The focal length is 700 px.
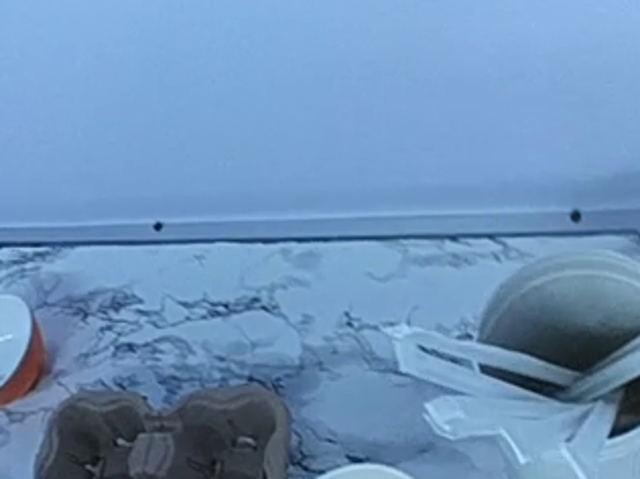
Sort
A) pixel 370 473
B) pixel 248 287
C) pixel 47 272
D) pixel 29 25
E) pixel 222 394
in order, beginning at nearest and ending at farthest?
pixel 370 473
pixel 222 394
pixel 29 25
pixel 248 287
pixel 47 272

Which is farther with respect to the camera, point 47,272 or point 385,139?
point 47,272

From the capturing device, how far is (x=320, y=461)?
1.584ft

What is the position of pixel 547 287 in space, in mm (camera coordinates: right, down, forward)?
(119, 26, 355)

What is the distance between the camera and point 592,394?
349 millimetres

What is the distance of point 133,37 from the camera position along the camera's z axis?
0.51 metres

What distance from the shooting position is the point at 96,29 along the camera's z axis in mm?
514

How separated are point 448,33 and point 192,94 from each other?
0.22 m

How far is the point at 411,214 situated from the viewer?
601mm

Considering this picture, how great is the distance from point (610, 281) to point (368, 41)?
0.23 metres

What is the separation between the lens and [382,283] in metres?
0.56

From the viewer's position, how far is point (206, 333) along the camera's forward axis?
0.59m

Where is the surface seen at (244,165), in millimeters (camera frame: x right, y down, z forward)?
(-66, -65, 611)

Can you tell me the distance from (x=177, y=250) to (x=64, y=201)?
6.73 inches

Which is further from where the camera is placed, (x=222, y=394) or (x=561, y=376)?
(x=222, y=394)

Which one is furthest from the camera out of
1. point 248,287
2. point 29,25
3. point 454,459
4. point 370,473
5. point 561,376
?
point 248,287

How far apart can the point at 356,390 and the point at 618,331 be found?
212 mm

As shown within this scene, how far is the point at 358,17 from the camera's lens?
17.82 inches

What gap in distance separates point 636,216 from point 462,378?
304 mm

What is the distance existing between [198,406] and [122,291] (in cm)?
20.6

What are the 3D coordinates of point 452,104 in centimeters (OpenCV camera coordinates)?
(9.5, -9.7, 49.5)

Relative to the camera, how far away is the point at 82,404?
527 mm

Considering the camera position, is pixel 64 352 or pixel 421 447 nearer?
pixel 421 447
